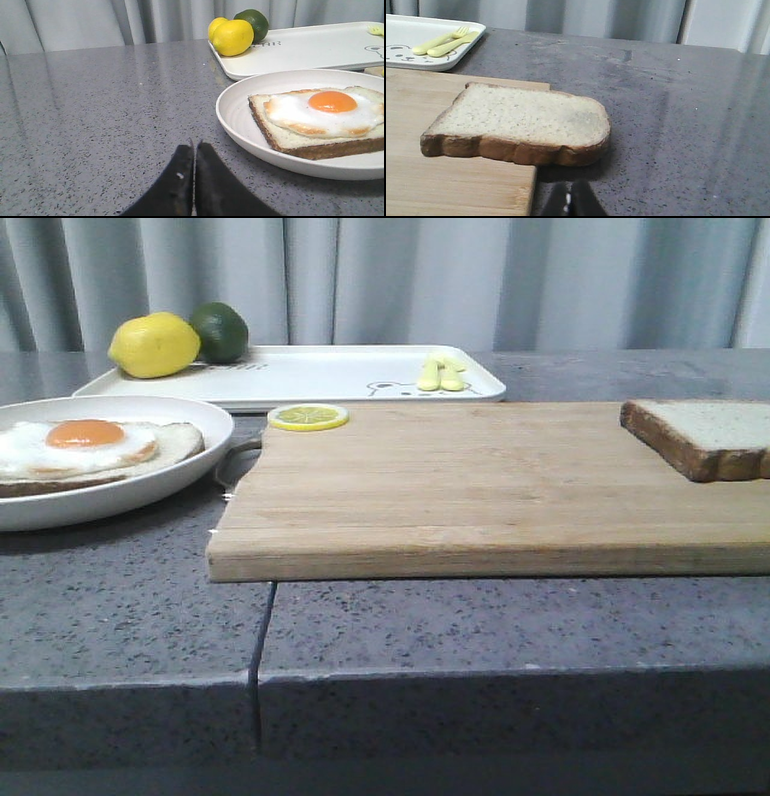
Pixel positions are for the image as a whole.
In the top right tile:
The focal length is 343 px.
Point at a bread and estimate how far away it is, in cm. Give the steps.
Position in the image: (521, 123)
Edge pixels: (436, 118), (610, 133)
Size in the image = √((610 - 436)² + (133 - 118)²) = 175 px
Actual size ≈ 13.7 cm
Distance from the camera = focal length × actual size / size in the image = 343 × 13.7 / 175 = 26.9 cm
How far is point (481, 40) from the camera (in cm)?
61.1
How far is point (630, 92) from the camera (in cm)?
45.1
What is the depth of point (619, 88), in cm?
46.1
